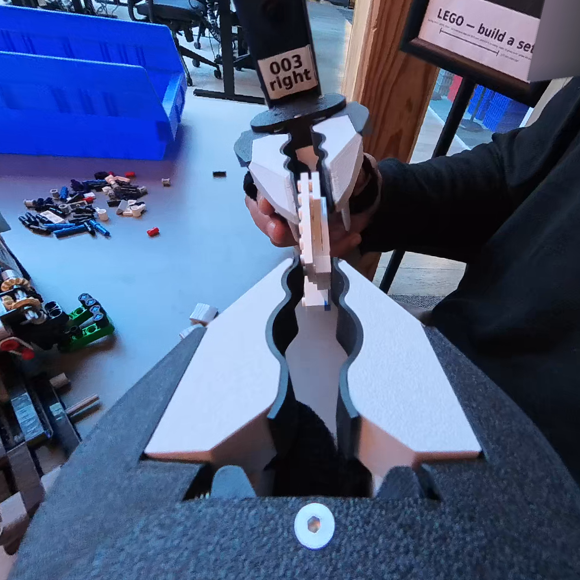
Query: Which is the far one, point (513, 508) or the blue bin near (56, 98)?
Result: The blue bin near (56, 98).
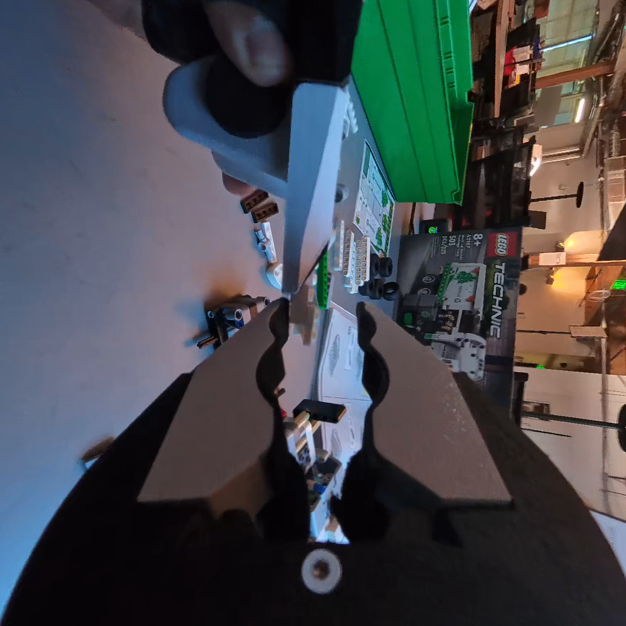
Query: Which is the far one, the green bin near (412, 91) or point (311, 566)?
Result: The green bin near (412, 91).
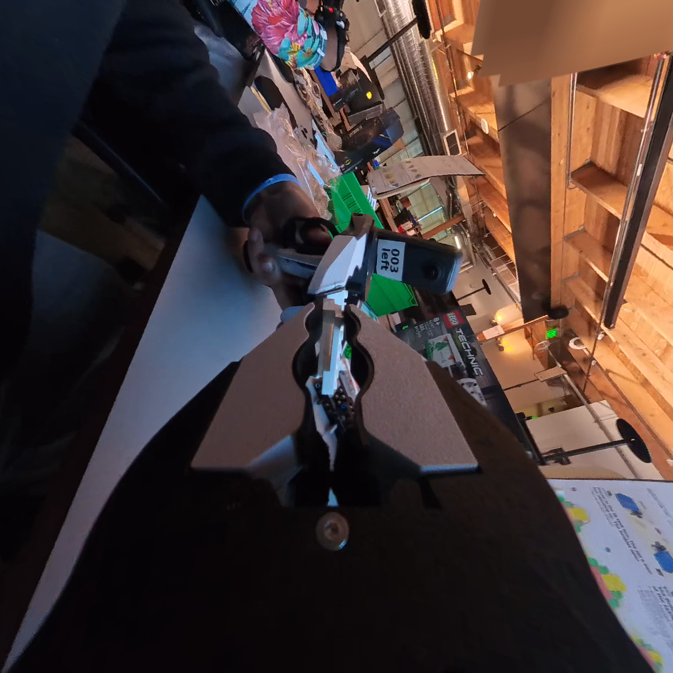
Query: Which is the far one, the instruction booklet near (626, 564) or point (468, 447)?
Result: The instruction booklet near (626, 564).
